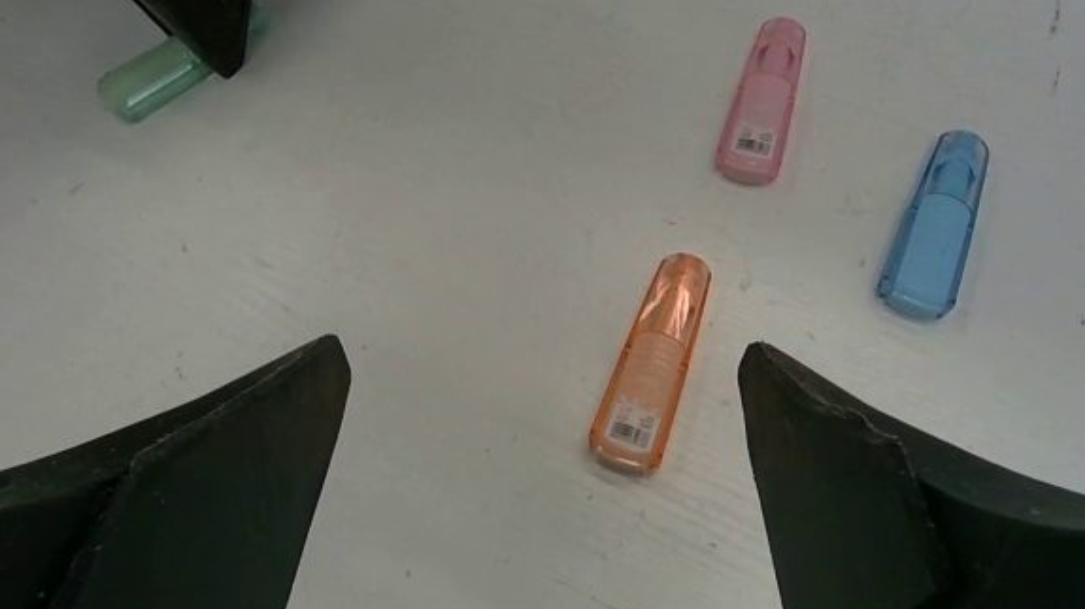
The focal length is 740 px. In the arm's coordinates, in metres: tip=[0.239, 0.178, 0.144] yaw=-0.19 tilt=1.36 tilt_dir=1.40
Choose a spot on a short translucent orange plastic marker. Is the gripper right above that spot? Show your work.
Short translucent orange plastic marker: pixel (629, 436)
Where the gripper would land: (584, 486)
Gap right in the picture: about 0.017 m
Gap up in the picture: about 0.014 m
Picture right, in the arm's axes = (cos(yaw), sin(yaw)) = (cos(-0.19), sin(-0.19)) = (0.982, -0.189)
Picture up, in the arm's axes = (-sin(yaw), cos(yaw)) = (0.189, 0.982)
Move = gap right * picture right + gap up * picture up = 0.017 * (0.982, -0.189) + 0.014 * (0.189, 0.982) = (0.019, 0.011) m
Target = tip + move = (0.239, 0.178) + (0.019, 0.011) = (0.258, 0.189) m
Length of the move = sqrt(0.019^2 + 0.011^2) = 0.022 m
Lined up (within 0.02 m)? 0.022 >= 0.02, so no
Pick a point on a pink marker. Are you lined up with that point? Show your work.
Pink marker: pixel (763, 108)
Where the gripper would land: (584, 486)
Gap right in the picture: about 0.076 m
Gap up in the picture: about 0.152 m
Picture right, in the arm's axes = (cos(yaw), sin(yaw)) = (cos(-0.19), sin(-0.19)) = (0.982, -0.189)
Picture up, in the arm's axes = (-sin(yaw), cos(yaw)) = (0.189, 0.982)
Move = gap right * picture right + gap up * picture up = 0.076 * (0.982, -0.189) + 0.152 * (0.189, 0.982) = (0.103, 0.135) m
Target = tip + move = (0.239, 0.178) + (0.103, 0.135) = (0.342, 0.313) m
Length of the move = sqrt(0.103^2 + 0.135^2) = 0.170 m
Lined up (within 0.02 m)? 0.170 >= 0.02, so no
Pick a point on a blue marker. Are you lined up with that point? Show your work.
Blue marker: pixel (925, 263)
Where the gripper would land: (584, 486)
Gap right in the picture: about 0.128 m
Gap up in the picture: about 0.079 m
Picture right, in the arm's axes = (cos(yaw), sin(yaw)) = (cos(-0.19), sin(-0.19)) = (0.982, -0.189)
Picture up, in the arm's axes = (-sin(yaw), cos(yaw)) = (0.189, 0.982)
Move = gap right * picture right + gap up * picture up = 0.128 * (0.982, -0.189) + 0.079 * (0.189, 0.982) = (0.141, 0.053) m
Target = tip + move = (0.239, 0.178) + (0.141, 0.053) = (0.380, 0.231) m
Length of the move = sqrt(0.141^2 + 0.053^2) = 0.151 m
Lined up (within 0.02 m)? 0.151 >= 0.02, so no
